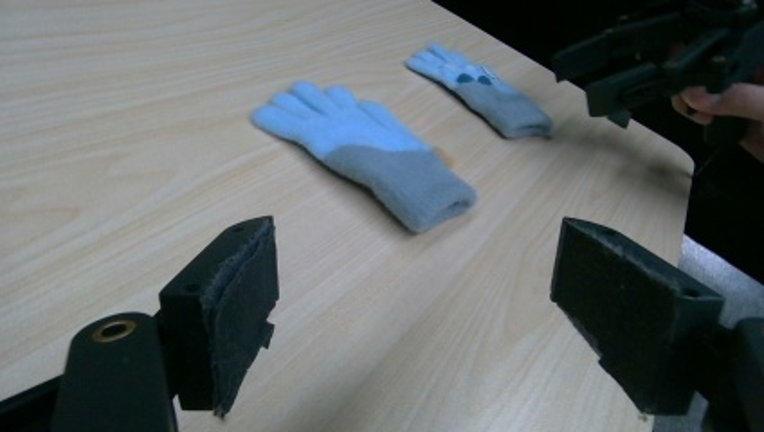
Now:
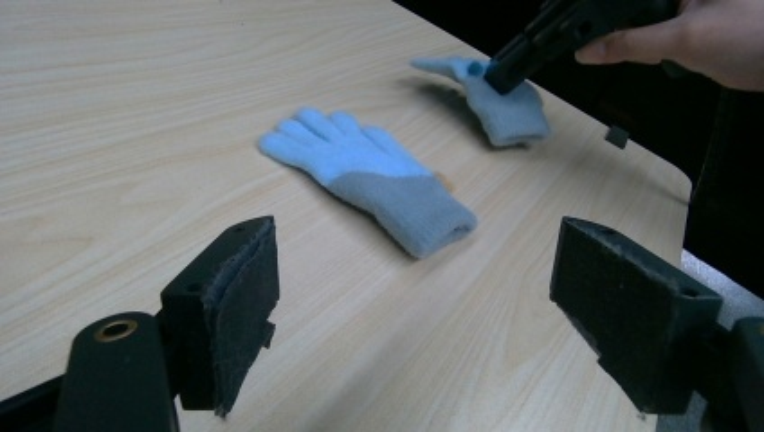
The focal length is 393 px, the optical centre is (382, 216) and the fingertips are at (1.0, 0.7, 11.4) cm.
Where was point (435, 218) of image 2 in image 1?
[433, 192]
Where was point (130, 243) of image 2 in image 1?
[119, 215]
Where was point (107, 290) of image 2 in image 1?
[94, 261]
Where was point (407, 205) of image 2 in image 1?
[405, 179]
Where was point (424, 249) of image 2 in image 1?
[422, 223]
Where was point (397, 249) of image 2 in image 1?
[395, 223]
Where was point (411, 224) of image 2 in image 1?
[409, 197]
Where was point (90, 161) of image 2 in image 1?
[77, 131]
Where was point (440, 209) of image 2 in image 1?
[439, 183]
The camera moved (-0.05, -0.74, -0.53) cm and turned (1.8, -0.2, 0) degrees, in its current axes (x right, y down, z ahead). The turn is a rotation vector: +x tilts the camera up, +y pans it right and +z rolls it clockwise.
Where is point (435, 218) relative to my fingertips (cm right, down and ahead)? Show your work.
In image 1: (433, 192)
Lens distortion: small
With the camera's turn undone = (433, 192) rotated by (-1.8, 0.2, 0) degrees = (434, 204)
Parallax in y = 204 - 218 = -14 px
Pixels from centre = 204 - 216 = -12 px
Depth = (focal length × move down - pixels from centre × move ahead) / parallax = (393 × (-0.74) - (-12) × (-0.53)) / (-14) = (-290.82 - 6.36) / (-14) = -297.18 / (-14) = 21.2 cm
Right of the camera = (x - centre x) × depth / focal length = (435 - 382) × 21.2 / 393 = 2.9 cm
Down from the camera = (y - centre y) × depth / focal length = (218 - 216) × 21.2 / 393 = 0.1 cm
Offset = (right, down, depth) - fingertips = (2.9, 0.1, 21.2) - (1.0, 0.7, 11.4) = (1.9, -0.6, 9.8) cm
Would the fingertips close on that exact spot? no
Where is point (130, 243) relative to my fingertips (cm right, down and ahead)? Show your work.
In image 1: (119, 215)
Lens distortion: small
With the camera's turn undone = (119, 215) rotated by (-1.8, 0.2, 0) degrees = (121, 227)
Parallax in y = 227 - 243 = -16 px
Pixels from centre = 227 - 216 = 11 px
Depth = (focal length × move down - pixels from centre × move ahead) / parallax = (393 × (-0.74) - 11 × (-0.53)) / (-16) = (-290.82 - (-5.83)) / (-16) = -284.99 / (-16) = 17.8 cm
Right of the camera = (x - centre x) × depth / focal length = (130 - 382) × 17.8 / 393 = -11.4 cm
Down from the camera = (y - centre y) × depth / focal length = (243 - 216) × 17.8 / 393 = 1.2 cm
Offset = (right, down, depth) - fingertips = (-11.4, 1.2, 17.8) - (1.0, 0.7, 11.4) = (-12.4, 0.5, 6.4) cm
Would the fingertips close on that exact spot? no
